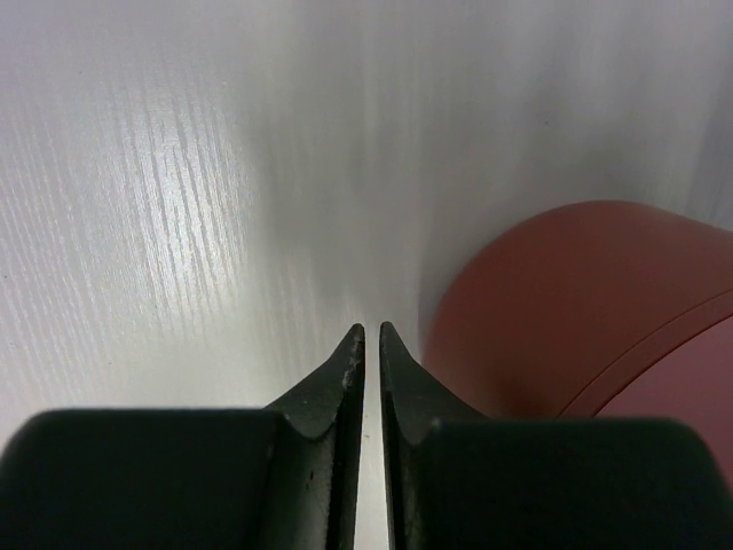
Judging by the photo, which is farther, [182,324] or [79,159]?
[182,324]

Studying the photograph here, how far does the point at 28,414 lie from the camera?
0.577 feet

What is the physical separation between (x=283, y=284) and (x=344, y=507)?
0.11 metres

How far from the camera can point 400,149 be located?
0.17 meters

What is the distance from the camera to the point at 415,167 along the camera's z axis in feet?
0.56

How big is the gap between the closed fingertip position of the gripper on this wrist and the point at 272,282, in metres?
0.05

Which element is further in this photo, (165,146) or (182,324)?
(182,324)

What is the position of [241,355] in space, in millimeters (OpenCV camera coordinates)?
(-55, 33, 186)

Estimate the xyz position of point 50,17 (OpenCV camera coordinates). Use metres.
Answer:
(-0.092, -0.074, 0.127)

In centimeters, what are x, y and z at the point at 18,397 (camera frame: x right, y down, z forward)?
(-13.7, 4.7, 17.2)

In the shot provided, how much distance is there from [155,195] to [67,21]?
0.177ft

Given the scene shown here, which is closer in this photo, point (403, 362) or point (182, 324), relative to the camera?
point (403, 362)

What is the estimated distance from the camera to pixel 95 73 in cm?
13.5

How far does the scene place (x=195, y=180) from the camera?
154 millimetres

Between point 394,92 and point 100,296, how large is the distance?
0.425ft

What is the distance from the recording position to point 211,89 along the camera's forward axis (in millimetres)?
144

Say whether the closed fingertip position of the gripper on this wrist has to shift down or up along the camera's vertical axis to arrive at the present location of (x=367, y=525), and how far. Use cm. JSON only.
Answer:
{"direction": "down", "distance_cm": 12.1}

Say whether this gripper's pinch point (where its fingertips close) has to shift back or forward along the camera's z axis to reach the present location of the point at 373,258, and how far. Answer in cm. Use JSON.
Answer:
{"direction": "forward", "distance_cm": 3.3}

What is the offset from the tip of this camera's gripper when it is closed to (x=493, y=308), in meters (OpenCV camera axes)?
(0.046, -0.007, 0.016)

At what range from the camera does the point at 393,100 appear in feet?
0.52

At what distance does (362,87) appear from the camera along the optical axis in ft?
0.51

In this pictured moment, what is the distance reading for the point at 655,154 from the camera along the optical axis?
0.629ft

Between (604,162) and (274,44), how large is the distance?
139 mm

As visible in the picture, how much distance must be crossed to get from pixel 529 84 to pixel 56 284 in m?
0.19

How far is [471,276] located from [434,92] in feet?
0.24

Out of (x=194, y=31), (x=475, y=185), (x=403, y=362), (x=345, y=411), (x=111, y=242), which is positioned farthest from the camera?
(x=475, y=185)

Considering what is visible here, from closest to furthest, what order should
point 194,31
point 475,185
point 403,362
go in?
point 403,362 < point 194,31 < point 475,185
